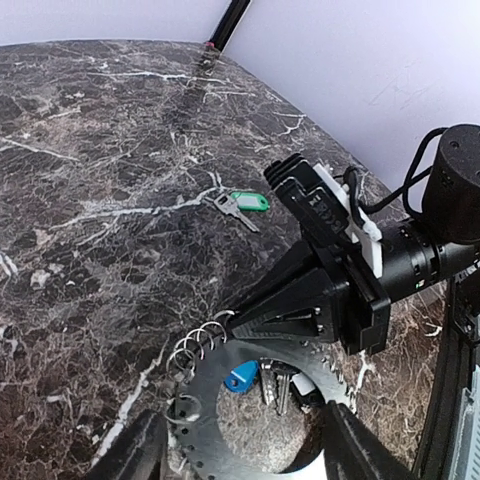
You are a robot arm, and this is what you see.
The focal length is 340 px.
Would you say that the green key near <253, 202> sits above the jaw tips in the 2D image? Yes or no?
Yes

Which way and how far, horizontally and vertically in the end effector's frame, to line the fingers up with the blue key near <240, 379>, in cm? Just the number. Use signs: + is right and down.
-0.1, 9.5

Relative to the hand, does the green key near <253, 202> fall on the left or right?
right

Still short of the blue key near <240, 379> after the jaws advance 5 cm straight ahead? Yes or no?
Yes

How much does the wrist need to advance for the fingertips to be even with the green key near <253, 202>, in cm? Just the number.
29.3

